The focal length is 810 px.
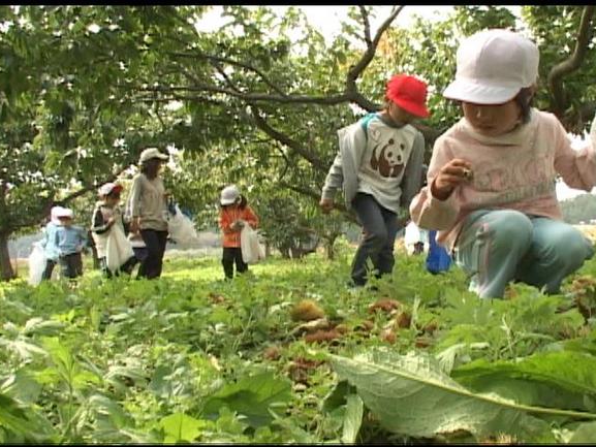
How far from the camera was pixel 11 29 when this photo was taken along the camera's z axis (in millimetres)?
3702

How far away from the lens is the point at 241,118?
9258mm

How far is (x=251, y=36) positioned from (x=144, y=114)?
159 centimetres

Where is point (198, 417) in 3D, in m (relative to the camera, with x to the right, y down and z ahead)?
(-0.18, 0.35, 1.45)

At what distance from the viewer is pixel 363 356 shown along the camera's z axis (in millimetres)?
1409

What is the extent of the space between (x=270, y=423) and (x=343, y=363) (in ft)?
0.56

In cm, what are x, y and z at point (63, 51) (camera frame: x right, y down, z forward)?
(-115, -85, 397)

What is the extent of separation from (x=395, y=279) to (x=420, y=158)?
1.35 metres

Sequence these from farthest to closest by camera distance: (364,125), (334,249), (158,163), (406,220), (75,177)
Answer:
(334,249) → (406,220) → (75,177) → (158,163) → (364,125)

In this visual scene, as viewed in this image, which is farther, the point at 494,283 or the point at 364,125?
the point at 364,125

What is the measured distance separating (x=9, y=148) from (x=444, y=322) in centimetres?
2232

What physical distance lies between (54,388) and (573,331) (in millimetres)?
1221

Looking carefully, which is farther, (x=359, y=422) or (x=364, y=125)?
(x=364, y=125)

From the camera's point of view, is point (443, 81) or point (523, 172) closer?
point (523, 172)

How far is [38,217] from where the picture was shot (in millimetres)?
24321

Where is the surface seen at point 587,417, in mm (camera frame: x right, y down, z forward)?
(454, 305, 1261)

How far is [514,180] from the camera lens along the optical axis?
2.79m

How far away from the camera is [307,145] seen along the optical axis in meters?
10.8

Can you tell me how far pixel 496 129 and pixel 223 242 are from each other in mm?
5869

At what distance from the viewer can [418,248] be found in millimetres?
13120

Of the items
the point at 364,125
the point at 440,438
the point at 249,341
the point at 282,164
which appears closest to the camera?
the point at 440,438

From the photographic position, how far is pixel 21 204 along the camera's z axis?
24233 mm

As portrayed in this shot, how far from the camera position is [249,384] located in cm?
150
